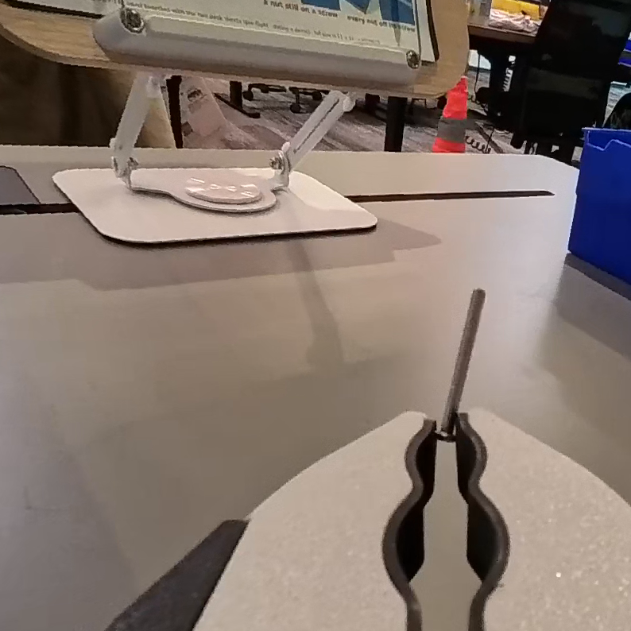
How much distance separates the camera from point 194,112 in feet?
8.51

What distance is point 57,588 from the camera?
22.1 cm

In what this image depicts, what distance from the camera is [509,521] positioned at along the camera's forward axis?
0.09 metres

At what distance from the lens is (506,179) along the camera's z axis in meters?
0.81

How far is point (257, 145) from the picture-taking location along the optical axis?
4.00 meters

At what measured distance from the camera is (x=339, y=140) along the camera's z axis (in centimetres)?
441.4

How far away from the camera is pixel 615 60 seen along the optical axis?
302.7 cm

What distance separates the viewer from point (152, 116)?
1721 mm
